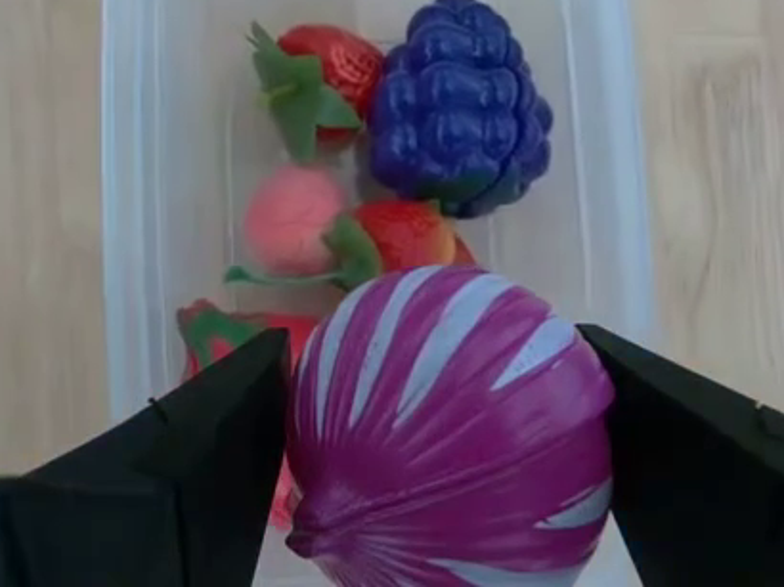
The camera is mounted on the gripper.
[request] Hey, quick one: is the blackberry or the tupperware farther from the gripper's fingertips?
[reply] tupperware
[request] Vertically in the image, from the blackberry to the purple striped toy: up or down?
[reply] down
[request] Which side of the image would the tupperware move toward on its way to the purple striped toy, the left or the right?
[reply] right
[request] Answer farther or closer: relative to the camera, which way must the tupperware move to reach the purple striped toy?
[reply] closer
